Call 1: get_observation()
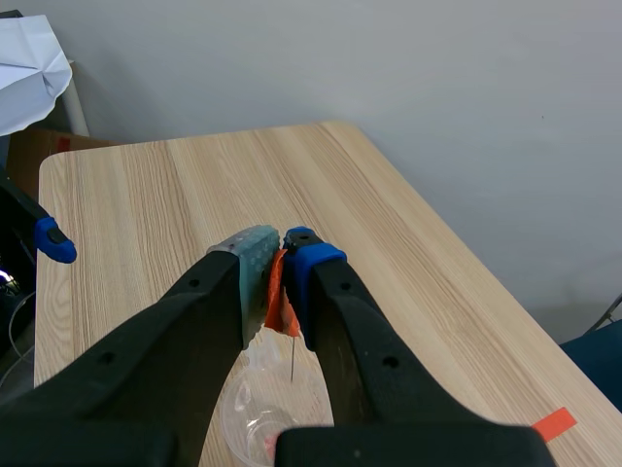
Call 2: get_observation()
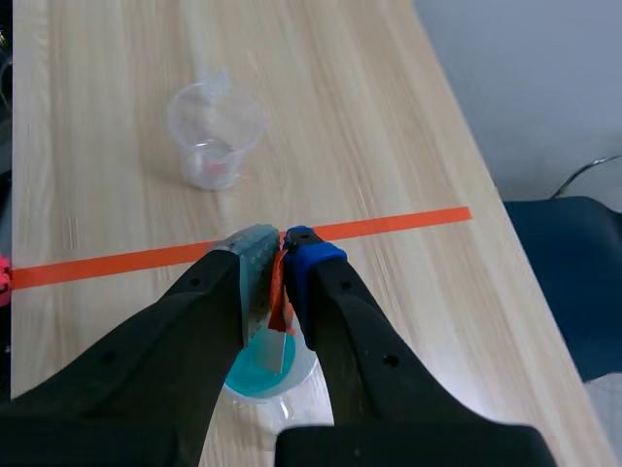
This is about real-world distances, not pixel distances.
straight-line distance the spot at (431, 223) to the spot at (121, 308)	15.1 inches
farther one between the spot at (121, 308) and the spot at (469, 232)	the spot at (469, 232)
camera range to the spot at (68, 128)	16.8 inches
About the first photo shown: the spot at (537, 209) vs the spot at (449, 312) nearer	the spot at (449, 312)
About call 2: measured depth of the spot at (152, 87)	18.6 inches
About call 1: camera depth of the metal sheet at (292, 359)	17.3 inches
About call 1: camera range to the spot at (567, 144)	31.6 inches
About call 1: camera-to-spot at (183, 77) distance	32.9 inches
